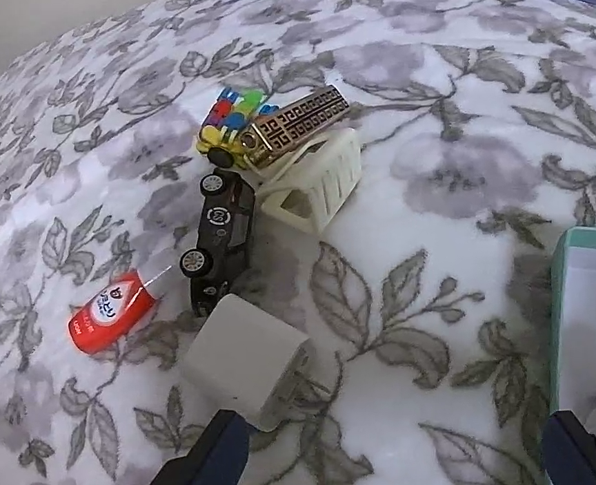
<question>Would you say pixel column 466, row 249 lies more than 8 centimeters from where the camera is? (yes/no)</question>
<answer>yes</answer>
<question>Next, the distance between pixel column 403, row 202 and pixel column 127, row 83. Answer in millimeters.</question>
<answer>296 millimeters</answer>
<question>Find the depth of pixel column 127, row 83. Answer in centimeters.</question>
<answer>35.9 centimeters or so.</answer>
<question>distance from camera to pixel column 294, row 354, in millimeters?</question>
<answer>It's roughly 154 millimeters from the lens.</answer>
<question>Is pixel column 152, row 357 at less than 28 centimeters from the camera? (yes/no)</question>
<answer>yes</answer>
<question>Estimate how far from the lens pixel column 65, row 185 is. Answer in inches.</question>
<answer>The camera is 11.4 inches from pixel column 65, row 185.</answer>
